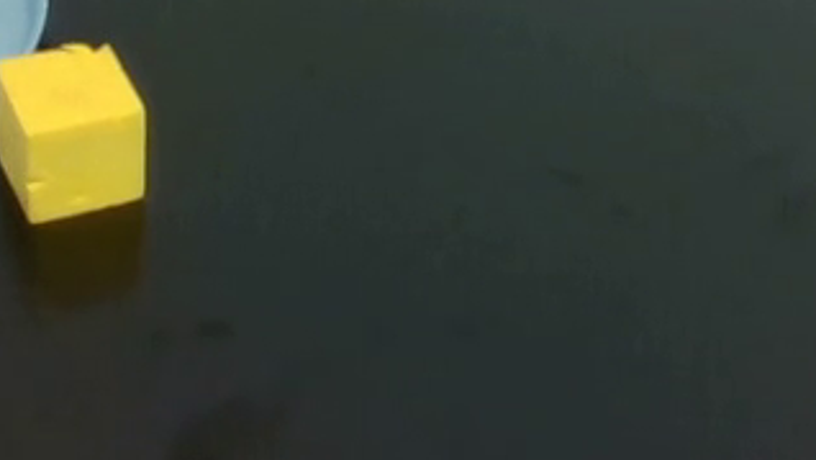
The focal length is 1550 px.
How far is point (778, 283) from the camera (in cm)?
35.9
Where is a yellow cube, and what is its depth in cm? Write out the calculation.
Position in the image: (70, 124)
Edges: (54, 51), (88, 212)
Size in the image = √((88 − 54)² + (212 − 51)²) = 165 px
Actual size ≈ 3.7 cm
Depth = focal length × actual size ÷ size in the image = 1550 × 3.7 ÷ 165 = 34.8 cm
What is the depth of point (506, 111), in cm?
39.3
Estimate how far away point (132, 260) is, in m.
0.334
